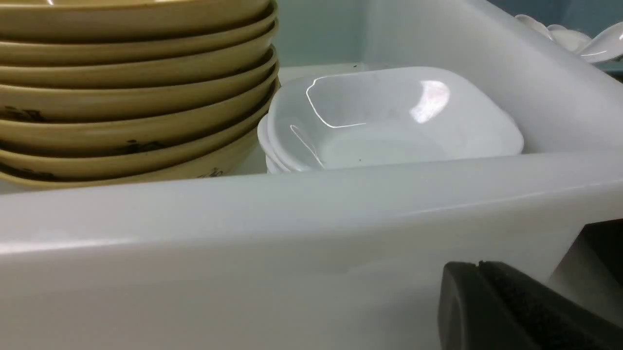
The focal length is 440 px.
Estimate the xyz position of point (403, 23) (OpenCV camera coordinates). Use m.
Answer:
(0.089, -0.155, 0.434)

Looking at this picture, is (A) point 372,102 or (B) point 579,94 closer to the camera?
(B) point 579,94

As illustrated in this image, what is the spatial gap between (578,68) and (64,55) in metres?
0.243

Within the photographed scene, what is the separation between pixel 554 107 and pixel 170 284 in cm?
18.6

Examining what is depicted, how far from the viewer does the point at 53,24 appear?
205 mm

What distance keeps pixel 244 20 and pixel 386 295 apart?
18.6cm

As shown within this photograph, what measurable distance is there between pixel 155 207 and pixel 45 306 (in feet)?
0.148

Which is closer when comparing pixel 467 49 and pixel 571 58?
pixel 571 58

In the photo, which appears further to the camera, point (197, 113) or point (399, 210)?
point (197, 113)

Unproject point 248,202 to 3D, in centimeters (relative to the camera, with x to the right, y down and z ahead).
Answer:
(-2.1, 0.7, 13.9)

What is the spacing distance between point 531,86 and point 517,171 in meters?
0.104

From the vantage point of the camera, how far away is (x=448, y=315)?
4.35 inches

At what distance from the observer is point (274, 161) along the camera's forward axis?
0.221 meters

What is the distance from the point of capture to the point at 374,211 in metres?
0.134

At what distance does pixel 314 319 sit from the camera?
0.167 meters

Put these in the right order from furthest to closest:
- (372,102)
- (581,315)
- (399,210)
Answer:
1. (372,102)
2. (399,210)
3. (581,315)

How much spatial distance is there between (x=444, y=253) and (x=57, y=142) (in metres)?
0.202

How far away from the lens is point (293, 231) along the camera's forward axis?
132 millimetres

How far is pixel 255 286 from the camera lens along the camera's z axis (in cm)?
14.6

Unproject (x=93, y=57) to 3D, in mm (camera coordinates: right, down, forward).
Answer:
(-108, -61, 218)

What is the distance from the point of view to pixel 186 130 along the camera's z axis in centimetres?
25.2

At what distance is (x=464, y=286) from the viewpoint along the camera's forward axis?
0.100 meters

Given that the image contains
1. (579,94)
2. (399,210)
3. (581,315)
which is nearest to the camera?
(581,315)
